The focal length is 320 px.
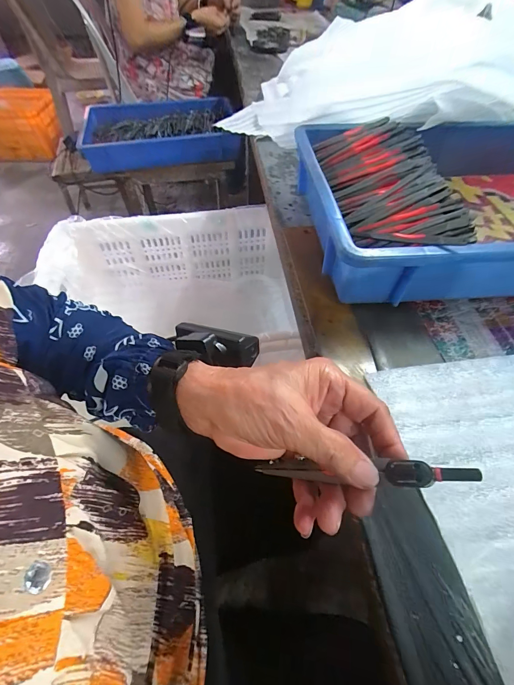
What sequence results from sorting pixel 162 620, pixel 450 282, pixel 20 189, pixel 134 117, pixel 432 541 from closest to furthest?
pixel 432 541
pixel 162 620
pixel 450 282
pixel 134 117
pixel 20 189

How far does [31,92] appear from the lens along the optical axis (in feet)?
6.28

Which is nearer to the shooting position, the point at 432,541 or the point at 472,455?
the point at 432,541

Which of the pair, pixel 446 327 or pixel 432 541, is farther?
pixel 446 327

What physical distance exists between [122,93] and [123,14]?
0.21 metres

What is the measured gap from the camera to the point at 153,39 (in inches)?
41.44

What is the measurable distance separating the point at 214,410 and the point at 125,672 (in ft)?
0.56

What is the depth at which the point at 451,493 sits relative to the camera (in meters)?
0.23

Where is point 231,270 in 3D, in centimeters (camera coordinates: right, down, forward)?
(-6.2, -17.8, 77.9)

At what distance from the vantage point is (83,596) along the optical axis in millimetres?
173

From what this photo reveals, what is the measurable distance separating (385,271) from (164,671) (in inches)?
13.99

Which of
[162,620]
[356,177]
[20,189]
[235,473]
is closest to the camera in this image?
[162,620]

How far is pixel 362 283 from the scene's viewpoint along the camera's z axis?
1.007 ft

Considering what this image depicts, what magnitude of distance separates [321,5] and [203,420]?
182.1 cm

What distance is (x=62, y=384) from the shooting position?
0.855 feet

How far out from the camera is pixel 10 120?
1.74 metres

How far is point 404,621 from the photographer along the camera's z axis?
0.19 m

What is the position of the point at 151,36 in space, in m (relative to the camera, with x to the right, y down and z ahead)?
(-0.349, -1.012, 1.047)

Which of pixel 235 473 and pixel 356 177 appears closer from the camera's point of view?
pixel 356 177

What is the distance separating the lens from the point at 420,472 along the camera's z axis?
16.4cm

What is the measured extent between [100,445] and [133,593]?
107 millimetres

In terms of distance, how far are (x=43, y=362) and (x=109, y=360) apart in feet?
0.22

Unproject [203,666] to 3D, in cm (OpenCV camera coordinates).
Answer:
(-4.5, 27.3, 26.7)
